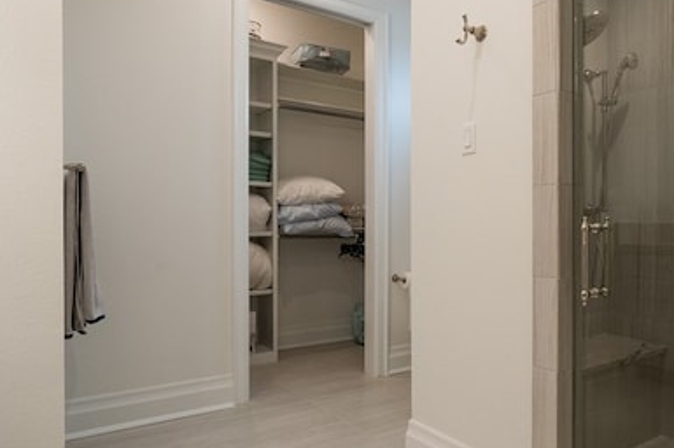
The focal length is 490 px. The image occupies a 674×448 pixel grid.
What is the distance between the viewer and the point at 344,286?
419 centimetres

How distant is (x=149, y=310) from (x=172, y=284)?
0.16 meters

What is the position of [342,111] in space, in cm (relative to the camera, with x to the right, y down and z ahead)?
(6, -92, 408)

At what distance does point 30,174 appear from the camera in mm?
1516

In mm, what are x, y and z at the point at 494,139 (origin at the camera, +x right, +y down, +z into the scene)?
(537, -285, 1635)

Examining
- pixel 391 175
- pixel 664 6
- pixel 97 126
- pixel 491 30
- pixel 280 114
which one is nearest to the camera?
pixel 664 6

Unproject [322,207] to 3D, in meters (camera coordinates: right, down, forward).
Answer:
(-0.09, -0.12, 3.65)

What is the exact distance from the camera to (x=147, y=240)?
2511 millimetres

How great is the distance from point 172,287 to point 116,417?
64 cm

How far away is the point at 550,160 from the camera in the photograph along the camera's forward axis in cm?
143

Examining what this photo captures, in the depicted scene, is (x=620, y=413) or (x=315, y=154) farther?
(x=315, y=154)

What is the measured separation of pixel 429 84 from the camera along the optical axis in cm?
193

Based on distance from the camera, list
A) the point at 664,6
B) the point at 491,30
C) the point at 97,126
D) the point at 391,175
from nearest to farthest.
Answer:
the point at 664,6 < the point at 491,30 < the point at 97,126 < the point at 391,175

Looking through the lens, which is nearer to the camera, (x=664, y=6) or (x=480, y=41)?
(x=664, y=6)

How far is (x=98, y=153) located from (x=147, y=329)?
869 millimetres

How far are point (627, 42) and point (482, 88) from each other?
456 millimetres

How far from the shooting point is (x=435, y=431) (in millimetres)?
1848

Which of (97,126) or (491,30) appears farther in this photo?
(97,126)

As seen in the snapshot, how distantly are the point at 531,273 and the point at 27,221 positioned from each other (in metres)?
1.50

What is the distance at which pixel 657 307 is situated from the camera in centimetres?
140

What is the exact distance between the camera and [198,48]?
262cm

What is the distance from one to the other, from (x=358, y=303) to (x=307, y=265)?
581mm

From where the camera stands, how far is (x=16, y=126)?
1.50 metres
